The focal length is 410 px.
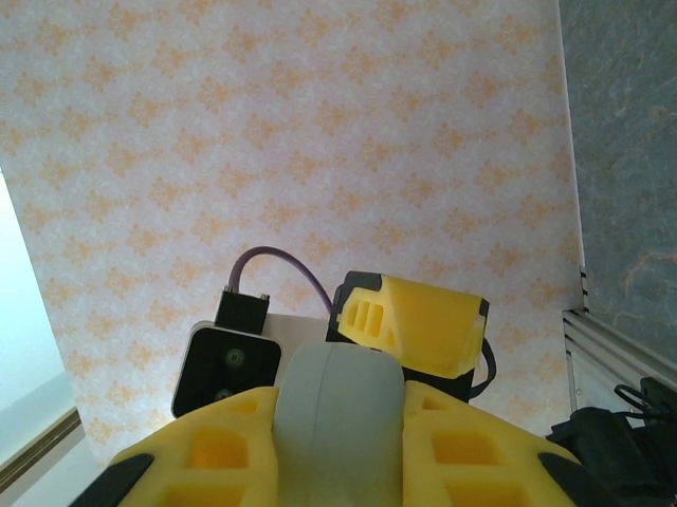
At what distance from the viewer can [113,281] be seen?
0.752 metres

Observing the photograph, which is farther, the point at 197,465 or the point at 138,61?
the point at 138,61

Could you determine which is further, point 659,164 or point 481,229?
point 481,229

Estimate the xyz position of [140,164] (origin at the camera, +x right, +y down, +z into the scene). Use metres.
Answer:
(-0.351, -0.149, 0.711)

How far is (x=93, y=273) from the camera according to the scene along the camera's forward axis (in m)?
0.752

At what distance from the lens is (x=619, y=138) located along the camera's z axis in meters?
0.479

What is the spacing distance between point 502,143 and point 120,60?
65.1 cm

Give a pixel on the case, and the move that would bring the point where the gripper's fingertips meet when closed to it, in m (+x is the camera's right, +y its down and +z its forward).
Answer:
(339, 417), offset (-0.001, -0.005, -0.020)

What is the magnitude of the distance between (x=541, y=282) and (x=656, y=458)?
36.0cm

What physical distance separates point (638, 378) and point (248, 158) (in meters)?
0.652

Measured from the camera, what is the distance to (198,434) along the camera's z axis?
0.067 m

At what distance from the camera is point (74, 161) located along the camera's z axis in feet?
2.353

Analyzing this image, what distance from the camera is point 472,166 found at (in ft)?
2.256

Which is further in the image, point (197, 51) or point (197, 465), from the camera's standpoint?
point (197, 51)

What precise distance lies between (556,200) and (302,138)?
1.442 ft

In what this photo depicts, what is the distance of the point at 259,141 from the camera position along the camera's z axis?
69.6 cm

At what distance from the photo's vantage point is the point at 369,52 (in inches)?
26.19

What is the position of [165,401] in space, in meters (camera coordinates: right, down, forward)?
(-0.339, 0.291, 0.785)
